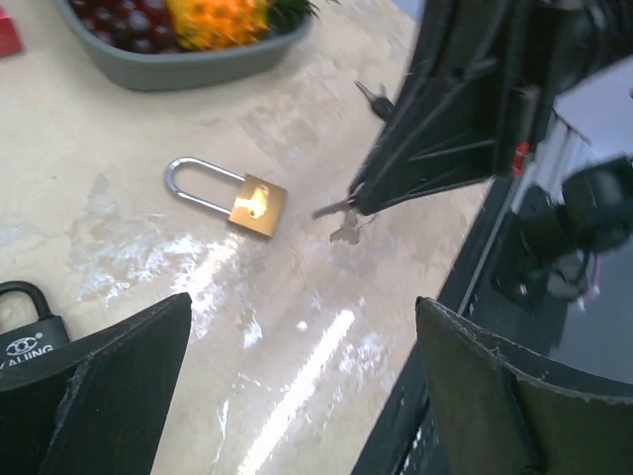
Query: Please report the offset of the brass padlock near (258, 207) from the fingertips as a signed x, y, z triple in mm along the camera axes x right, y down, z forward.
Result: [-55, -57, 230]
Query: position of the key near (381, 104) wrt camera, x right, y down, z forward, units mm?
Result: [77, -180, 508]
